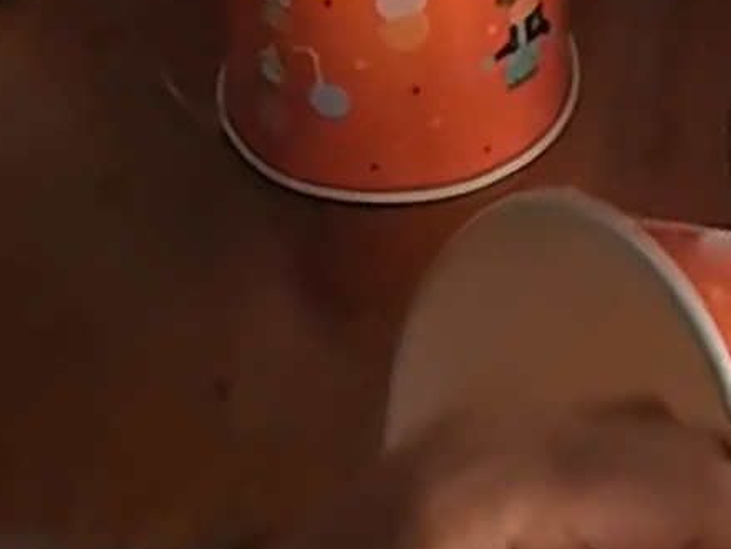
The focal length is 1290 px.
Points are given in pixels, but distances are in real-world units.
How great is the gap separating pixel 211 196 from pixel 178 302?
0.057 m

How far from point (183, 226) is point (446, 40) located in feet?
0.446

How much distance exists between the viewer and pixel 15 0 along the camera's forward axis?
0.646 m

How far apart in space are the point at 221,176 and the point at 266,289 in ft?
0.219

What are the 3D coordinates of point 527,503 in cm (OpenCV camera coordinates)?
(2.7, 3.8, 21.6)

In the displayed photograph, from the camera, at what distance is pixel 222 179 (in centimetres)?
55.3

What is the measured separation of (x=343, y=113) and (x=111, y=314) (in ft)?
0.394

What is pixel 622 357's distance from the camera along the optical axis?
0.911 ft

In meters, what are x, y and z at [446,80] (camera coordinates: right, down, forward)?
(0.032, -0.076, 0.503)

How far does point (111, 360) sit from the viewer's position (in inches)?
19.78

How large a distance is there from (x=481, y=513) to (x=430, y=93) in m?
0.308

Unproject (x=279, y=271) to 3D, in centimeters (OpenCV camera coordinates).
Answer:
(-3.4, -0.1, 51.8)

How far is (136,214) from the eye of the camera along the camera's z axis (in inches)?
21.21

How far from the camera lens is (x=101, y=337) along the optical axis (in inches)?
20.05

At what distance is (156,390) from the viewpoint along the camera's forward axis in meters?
0.490

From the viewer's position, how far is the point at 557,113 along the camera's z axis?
0.548 meters

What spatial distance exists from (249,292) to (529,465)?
1.002 feet

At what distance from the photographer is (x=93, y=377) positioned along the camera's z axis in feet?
1.635
